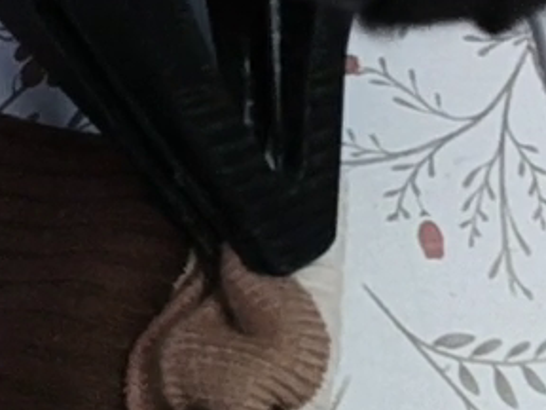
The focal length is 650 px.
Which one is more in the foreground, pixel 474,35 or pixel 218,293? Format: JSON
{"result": "pixel 218,293"}
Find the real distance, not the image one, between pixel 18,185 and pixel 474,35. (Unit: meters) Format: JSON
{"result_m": 0.113}
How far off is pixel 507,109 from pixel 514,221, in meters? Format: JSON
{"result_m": 0.028}
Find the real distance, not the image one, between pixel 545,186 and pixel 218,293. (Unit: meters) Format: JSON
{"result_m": 0.078}
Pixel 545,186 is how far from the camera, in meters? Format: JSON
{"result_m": 0.138}
